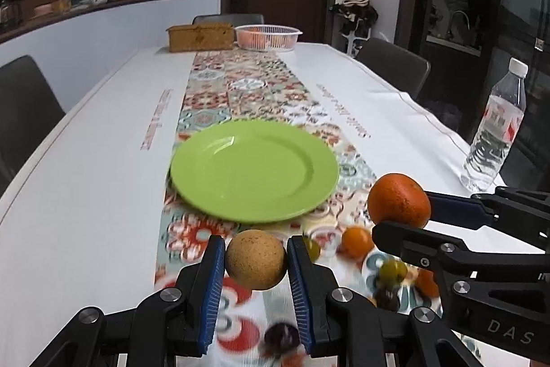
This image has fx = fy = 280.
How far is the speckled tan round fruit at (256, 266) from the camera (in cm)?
11.9
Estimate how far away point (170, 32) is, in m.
0.922
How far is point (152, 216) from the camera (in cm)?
30.3
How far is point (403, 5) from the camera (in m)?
1.487
